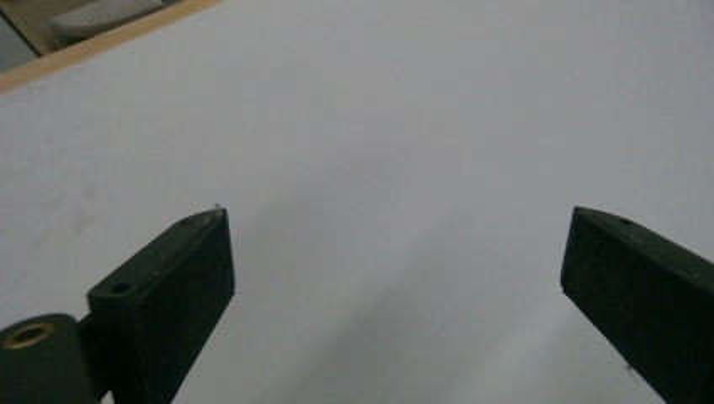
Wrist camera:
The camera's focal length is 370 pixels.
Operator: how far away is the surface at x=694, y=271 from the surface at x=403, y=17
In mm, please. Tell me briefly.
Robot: distance from the surface at x=403, y=17 to the surface at x=694, y=271 is roughly 284 mm
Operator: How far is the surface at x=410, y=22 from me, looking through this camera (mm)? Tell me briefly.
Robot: The surface at x=410, y=22 has a depth from the camera of 290 mm.
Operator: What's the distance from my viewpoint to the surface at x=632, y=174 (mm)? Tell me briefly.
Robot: The camera sees the surface at x=632, y=174 at a depth of 182 mm.
